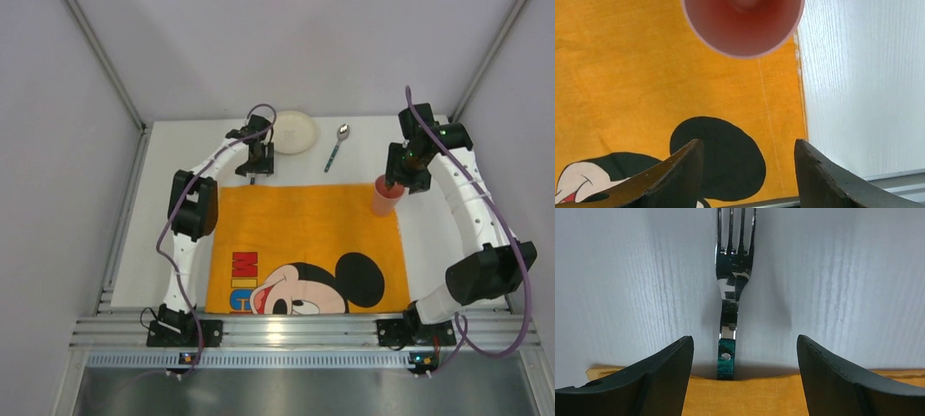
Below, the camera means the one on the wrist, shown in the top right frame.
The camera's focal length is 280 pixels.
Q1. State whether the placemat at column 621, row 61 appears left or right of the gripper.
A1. left

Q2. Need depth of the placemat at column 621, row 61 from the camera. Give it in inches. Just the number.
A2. 13.3

